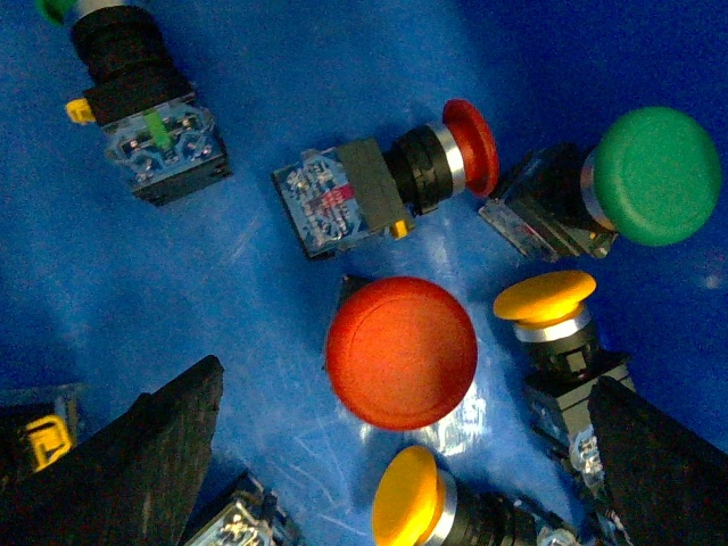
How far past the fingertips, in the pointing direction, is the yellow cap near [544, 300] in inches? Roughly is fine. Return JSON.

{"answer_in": 2}

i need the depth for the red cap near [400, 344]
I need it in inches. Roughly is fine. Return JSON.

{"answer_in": 4}

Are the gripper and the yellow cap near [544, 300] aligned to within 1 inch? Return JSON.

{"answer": false}

